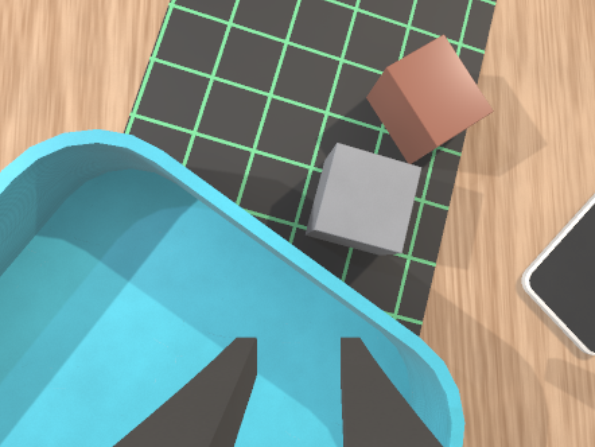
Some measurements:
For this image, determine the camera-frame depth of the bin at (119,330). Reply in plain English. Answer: The bin at (119,330) sits about 308 millimeters away.
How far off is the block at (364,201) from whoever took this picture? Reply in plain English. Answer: 277 millimeters or so.
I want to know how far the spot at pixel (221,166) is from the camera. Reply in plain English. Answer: 324 millimeters.
